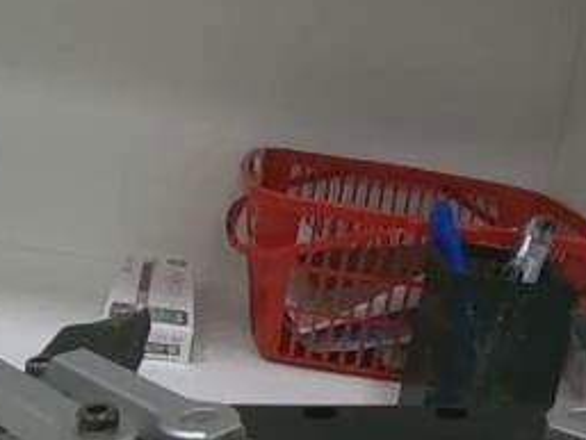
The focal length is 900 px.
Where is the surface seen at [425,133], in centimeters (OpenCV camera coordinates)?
(10.9, -7.2, 72.8)

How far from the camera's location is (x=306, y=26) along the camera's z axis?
27.66 inches

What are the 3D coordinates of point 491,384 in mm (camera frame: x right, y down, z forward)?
(107, 88, 489)

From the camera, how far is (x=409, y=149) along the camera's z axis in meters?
0.731

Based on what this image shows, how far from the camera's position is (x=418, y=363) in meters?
0.521

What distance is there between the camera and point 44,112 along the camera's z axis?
713 millimetres

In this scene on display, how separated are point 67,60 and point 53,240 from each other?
147mm

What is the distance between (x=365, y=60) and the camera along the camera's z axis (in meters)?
0.711

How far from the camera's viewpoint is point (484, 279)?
47.6 cm

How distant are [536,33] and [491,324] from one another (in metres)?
0.322

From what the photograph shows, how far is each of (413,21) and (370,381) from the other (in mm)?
289

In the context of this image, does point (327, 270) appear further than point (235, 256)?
No

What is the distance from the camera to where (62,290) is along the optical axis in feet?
2.169

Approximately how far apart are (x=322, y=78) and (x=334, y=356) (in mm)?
234

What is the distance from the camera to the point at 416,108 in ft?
2.372

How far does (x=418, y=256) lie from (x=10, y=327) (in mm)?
263

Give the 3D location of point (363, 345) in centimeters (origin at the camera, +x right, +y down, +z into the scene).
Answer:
(4.6, 8.0, 59.3)

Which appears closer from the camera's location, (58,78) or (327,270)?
(327,270)

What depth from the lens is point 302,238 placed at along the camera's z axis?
22.19 inches

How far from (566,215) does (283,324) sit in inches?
9.41
